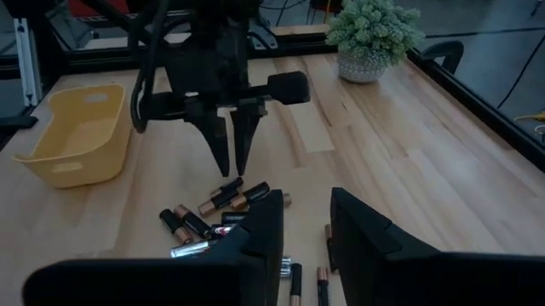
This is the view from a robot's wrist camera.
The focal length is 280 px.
Q: Moving the Duracell battery at (167, 216) which way, left or right, would make it more off-centre in the picture?
A: left
Q: If only the copper-topped battery at (218, 202) can be moved, which way, left or right, should it go in the camera image to line up with the gripper?
A: right
